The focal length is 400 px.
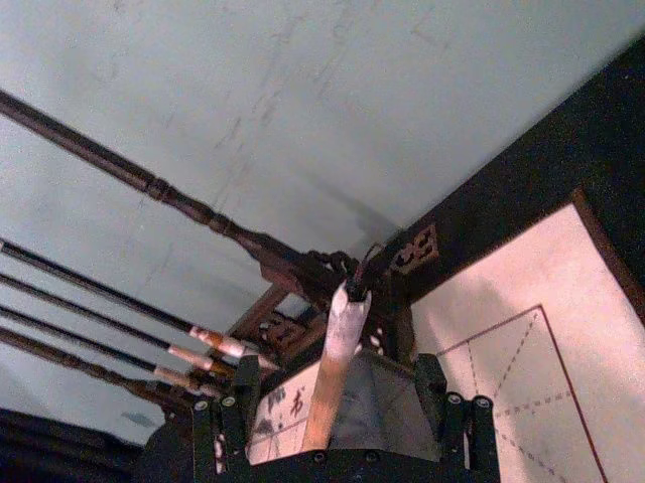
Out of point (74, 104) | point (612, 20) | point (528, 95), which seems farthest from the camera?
point (74, 104)

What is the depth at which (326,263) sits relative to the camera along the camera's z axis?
29.0 cm

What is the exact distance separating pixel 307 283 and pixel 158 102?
0.193 m

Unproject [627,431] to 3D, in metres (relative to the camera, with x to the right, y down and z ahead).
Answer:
(0.124, 0.077, 0.159)

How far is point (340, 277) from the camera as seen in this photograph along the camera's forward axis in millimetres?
283

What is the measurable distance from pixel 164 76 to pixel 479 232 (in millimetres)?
264

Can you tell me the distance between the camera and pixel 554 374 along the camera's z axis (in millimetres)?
193

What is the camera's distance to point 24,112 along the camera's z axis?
205 mm

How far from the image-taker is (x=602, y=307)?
0.189 metres

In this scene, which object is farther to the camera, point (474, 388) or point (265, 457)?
point (265, 457)

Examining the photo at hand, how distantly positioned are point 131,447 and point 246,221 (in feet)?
2.699

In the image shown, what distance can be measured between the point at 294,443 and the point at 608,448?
26.7 centimetres

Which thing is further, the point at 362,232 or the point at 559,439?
the point at 362,232

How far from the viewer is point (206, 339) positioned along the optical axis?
0.306 meters

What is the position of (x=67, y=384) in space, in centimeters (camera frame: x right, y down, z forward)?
(-47.2, 26.7, 73.2)

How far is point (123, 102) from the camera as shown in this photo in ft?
1.047

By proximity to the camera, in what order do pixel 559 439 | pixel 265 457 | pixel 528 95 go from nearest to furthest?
pixel 559 439
pixel 528 95
pixel 265 457

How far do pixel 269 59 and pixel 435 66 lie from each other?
119 mm

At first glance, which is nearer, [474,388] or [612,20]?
[474,388]

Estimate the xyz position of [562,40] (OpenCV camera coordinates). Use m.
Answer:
(0.161, -0.134, 0.261)

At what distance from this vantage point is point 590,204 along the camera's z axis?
221 mm

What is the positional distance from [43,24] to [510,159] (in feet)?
1.168

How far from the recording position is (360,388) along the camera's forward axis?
0.212 m
